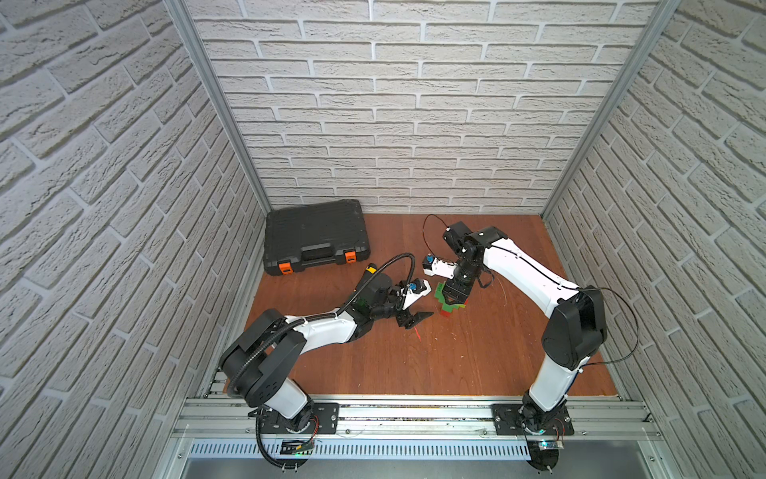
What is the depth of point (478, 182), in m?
1.163
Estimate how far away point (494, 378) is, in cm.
82.8
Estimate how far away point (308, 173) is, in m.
1.122
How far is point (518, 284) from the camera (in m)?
0.564
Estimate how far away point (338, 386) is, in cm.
81.2
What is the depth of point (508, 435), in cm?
73.3
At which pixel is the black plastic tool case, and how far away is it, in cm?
(300, 238), 104.6 cm
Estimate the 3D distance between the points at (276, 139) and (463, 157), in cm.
67.1
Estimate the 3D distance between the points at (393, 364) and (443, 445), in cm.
23.2
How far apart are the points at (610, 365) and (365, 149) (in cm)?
106.9
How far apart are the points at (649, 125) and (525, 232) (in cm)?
52.2
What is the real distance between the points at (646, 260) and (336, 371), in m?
0.901
